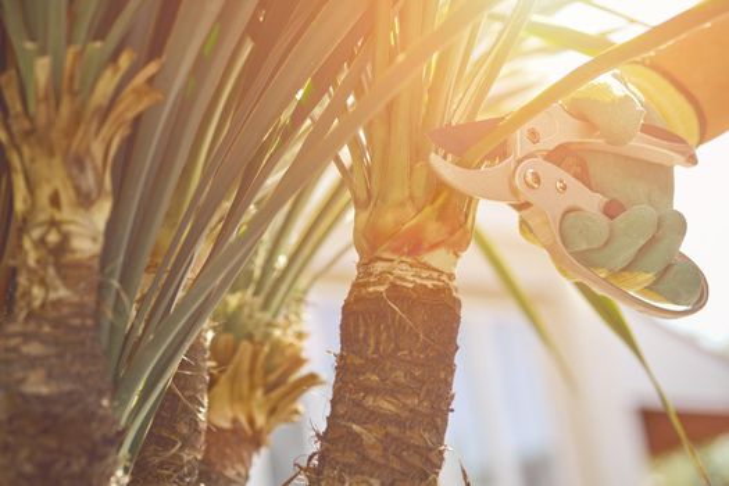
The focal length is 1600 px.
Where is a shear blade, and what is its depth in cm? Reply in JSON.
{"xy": [465, 136], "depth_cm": 99.7}
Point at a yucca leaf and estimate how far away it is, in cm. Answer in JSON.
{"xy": [521, 302], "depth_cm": 134.9}
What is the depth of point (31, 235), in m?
0.86
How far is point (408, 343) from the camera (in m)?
0.97
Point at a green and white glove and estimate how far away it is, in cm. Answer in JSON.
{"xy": [643, 200], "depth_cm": 107.9}
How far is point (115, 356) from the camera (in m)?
0.92
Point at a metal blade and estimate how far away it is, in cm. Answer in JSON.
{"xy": [478, 179], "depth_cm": 99.5}
